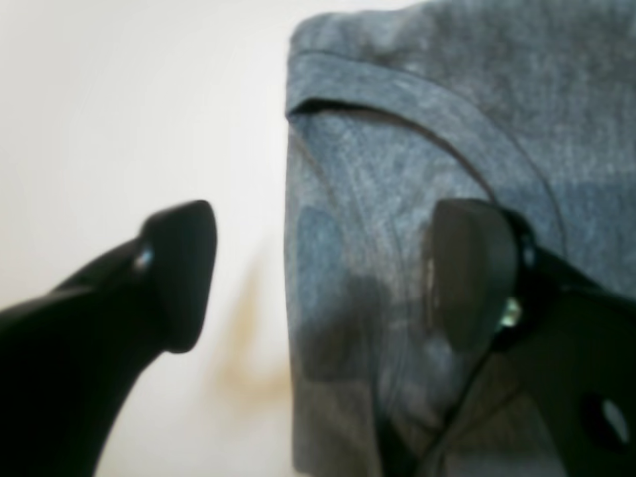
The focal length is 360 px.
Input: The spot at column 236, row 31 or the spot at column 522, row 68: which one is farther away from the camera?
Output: the spot at column 236, row 31
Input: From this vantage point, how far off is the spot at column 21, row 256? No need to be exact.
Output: 23 centimeters
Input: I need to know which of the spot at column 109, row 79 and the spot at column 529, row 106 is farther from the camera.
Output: the spot at column 109, row 79
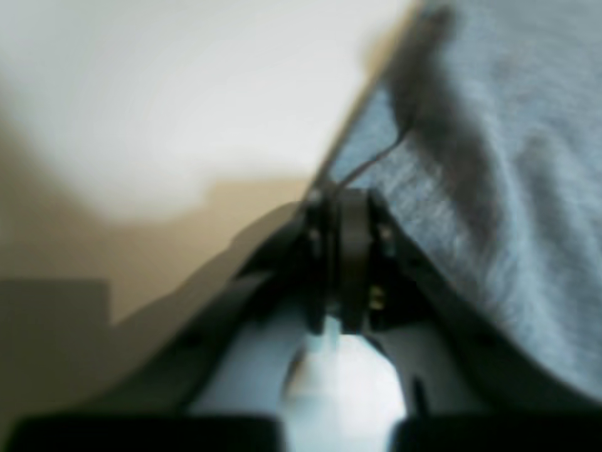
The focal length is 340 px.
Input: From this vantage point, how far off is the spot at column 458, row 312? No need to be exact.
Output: 7 centimeters
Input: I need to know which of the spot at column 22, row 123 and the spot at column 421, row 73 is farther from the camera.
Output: the spot at column 421, row 73
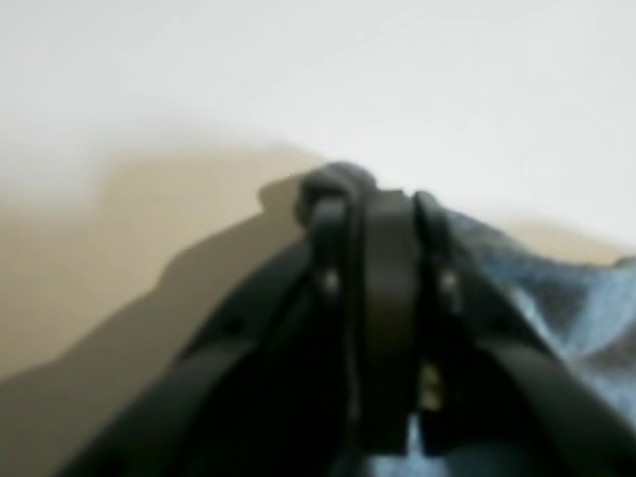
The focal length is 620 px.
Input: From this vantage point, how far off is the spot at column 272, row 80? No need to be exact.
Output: 12 centimeters
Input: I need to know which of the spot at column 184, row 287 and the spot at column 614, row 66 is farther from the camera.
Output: the spot at column 614, row 66
